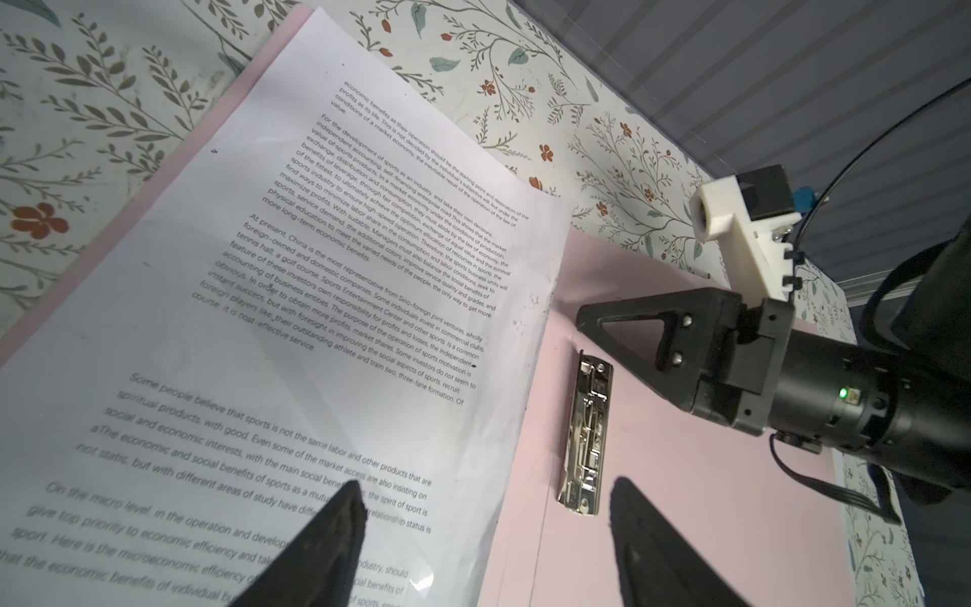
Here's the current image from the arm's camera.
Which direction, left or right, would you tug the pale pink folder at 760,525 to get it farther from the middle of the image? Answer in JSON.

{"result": "right"}

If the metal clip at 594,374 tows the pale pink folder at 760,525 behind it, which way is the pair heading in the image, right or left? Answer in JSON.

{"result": "left"}

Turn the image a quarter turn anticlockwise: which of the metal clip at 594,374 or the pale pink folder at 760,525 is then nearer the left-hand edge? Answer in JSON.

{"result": "the metal clip"}

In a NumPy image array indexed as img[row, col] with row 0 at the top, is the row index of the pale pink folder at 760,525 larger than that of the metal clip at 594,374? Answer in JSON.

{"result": "yes"}

